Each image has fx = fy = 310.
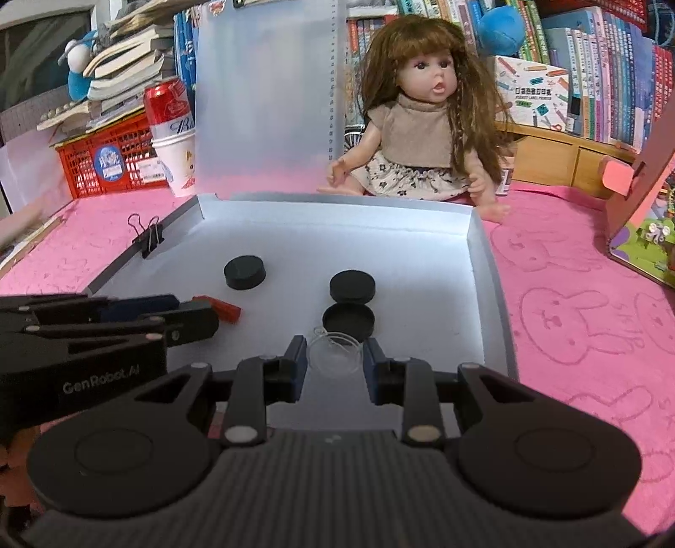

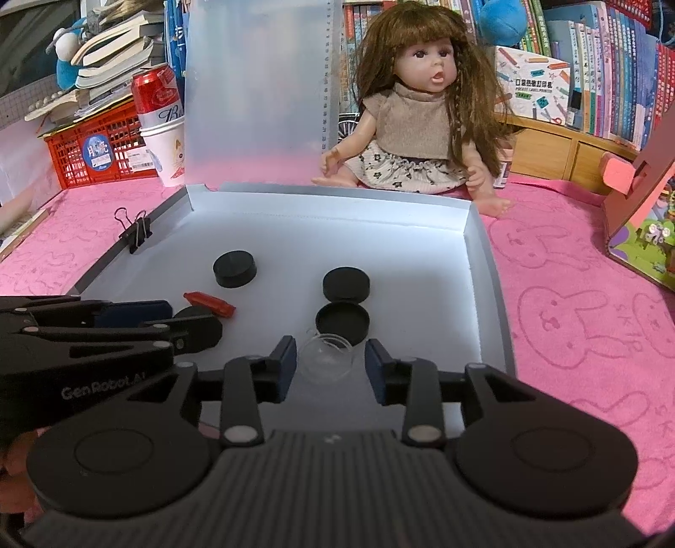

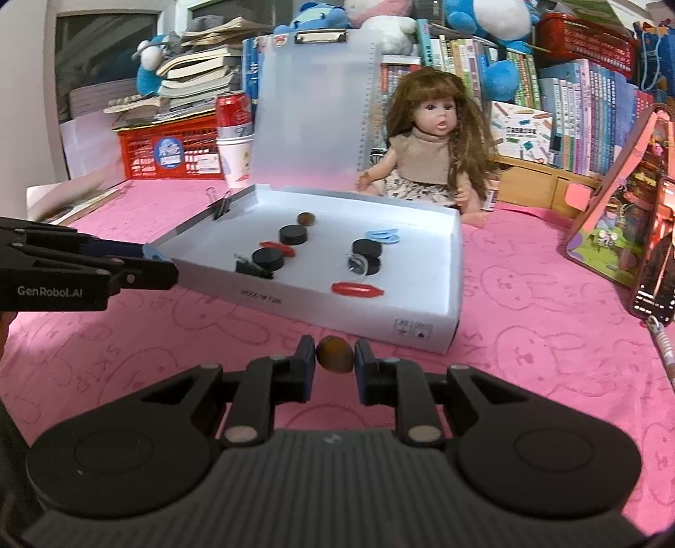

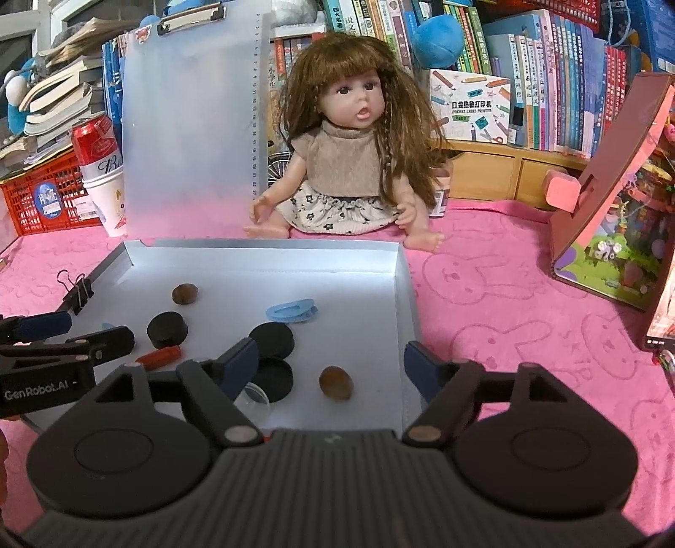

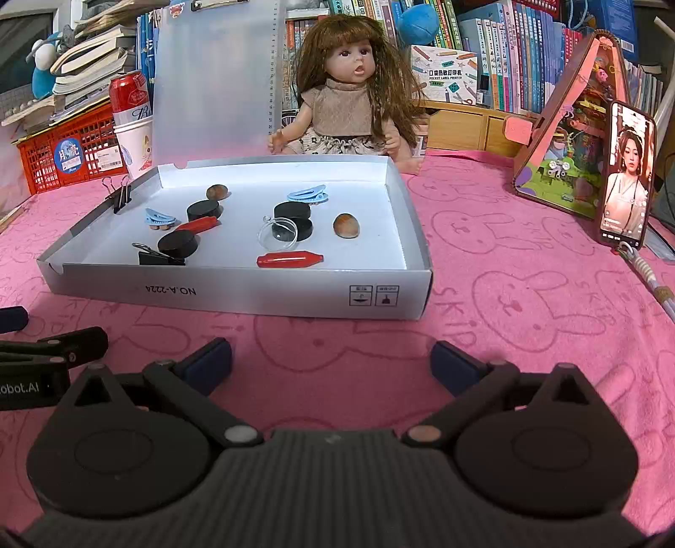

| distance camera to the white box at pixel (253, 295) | 0.171 metres |
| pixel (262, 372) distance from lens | 0.149 metres |
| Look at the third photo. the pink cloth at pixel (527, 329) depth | 0.237 metres |
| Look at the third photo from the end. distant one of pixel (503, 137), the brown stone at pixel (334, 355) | pixel (503, 137) |
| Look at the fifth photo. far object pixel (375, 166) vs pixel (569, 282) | pixel (375, 166) |
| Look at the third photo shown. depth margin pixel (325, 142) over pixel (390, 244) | 0.141 metres |
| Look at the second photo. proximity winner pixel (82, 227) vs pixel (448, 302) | pixel (448, 302) |
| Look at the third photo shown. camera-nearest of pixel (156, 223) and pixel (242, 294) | pixel (242, 294) |
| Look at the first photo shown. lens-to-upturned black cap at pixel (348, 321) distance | 0.200 metres |
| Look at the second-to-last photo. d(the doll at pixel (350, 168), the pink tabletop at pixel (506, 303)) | 0.211 metres |
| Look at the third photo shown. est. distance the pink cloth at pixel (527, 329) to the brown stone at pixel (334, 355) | 0.196 metres |
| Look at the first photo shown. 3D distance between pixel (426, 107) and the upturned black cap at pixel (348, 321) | 0.253 metres |
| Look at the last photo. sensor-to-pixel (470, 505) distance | 0.035 metres |
